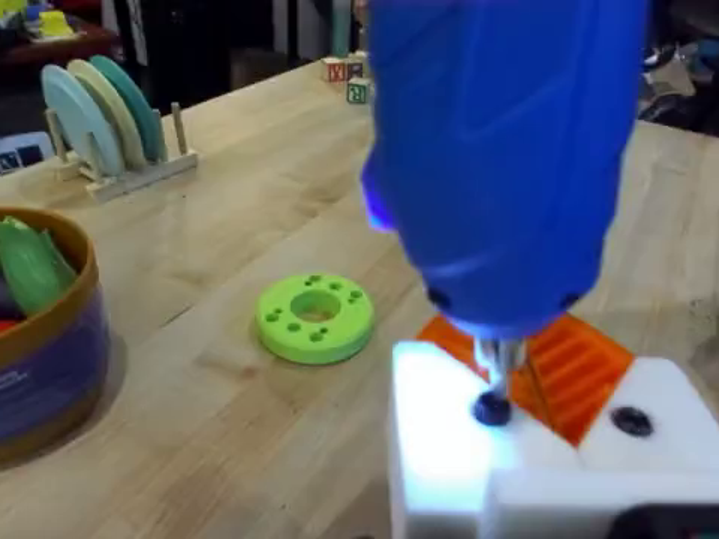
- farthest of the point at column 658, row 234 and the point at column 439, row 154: point at column 658, row 234
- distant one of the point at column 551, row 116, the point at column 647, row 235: point at column 647, row 235
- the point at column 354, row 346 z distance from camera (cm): 39.0
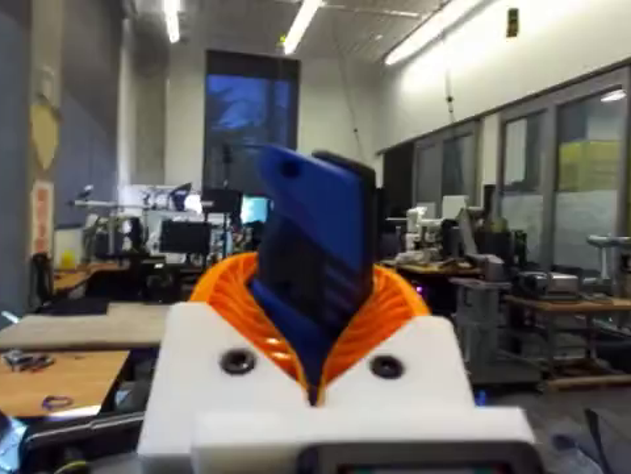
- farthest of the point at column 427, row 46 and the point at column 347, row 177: point at column 427, row 46
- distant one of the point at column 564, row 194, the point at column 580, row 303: point at column 564, row 194
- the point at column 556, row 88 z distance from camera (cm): 454.7
